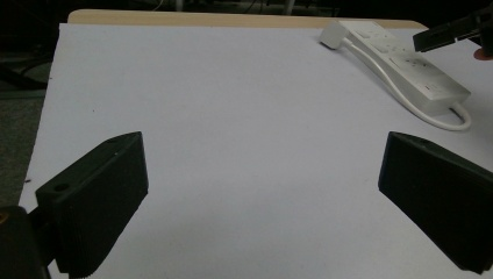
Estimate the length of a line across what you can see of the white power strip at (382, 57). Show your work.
Physical span ≈ 23.6 cm
Edges: (334, 21), (469, 123)
Span in the image = √((469 - 334)² + (123 - 21)²) = 169 px
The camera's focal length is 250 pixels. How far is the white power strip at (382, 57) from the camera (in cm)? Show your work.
Distance = focal length · physical span / span in the image = 250 · 23.6 / 169 = 34.9 cm
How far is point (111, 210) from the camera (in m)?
0.070
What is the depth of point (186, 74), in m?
0.292
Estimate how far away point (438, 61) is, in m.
0.457
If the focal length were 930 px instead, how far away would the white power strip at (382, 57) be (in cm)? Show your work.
Distance = focal length · physical span / span in the image = 930 · 23.6 / 169 = 129.9 cm
